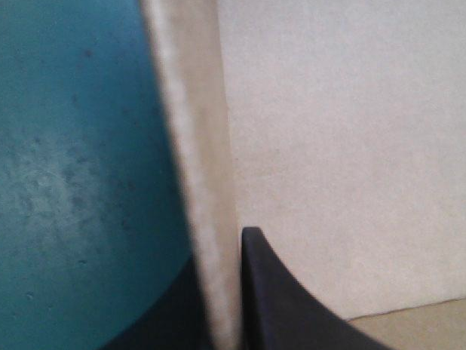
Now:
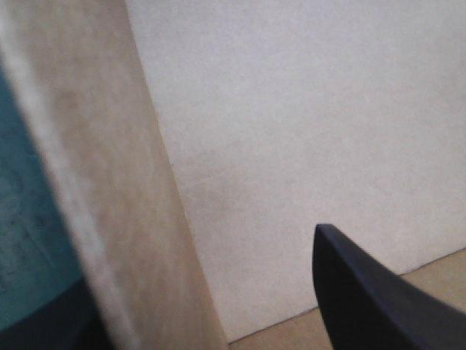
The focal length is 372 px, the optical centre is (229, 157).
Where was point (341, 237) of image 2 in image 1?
on the gripper
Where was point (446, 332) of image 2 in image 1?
on the gripper
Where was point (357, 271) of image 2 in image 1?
on the gripper
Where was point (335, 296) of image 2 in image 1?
on the gripper
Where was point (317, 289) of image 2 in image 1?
on the gripper
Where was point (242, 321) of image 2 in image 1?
hidden
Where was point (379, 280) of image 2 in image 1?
on the gripper
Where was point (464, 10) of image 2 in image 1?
out of view
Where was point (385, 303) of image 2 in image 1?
on the gripper
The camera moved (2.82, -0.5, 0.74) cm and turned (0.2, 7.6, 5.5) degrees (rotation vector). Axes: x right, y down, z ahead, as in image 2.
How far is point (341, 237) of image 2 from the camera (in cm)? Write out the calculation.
Match in image 1: it moves with the camera, so can't triangulate
Depth by eye ~ 10.5 cm
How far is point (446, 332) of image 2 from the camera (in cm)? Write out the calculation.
Match in image 1: it moves with the camera, so can't triangulate
Depth by eye ~ 6.2 cm
